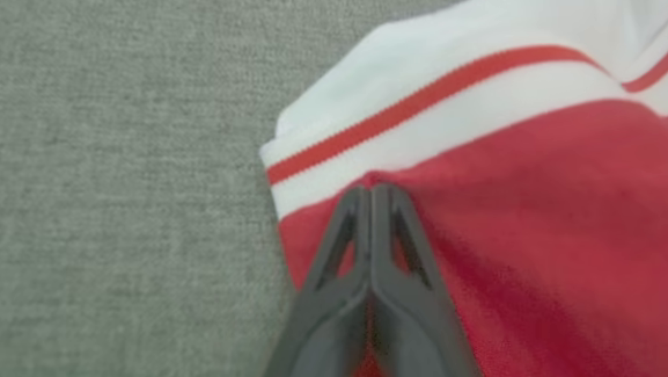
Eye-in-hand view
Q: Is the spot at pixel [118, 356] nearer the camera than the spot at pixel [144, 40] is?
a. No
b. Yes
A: b
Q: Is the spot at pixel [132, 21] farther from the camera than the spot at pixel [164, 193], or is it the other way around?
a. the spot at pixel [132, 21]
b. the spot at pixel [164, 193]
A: a
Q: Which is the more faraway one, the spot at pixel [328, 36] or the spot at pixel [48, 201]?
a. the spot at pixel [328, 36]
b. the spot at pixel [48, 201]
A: a
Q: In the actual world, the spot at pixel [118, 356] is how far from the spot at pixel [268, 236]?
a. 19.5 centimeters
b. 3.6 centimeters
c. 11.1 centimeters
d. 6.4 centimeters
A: b
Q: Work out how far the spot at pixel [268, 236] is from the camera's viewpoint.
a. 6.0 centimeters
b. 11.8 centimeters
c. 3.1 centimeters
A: b
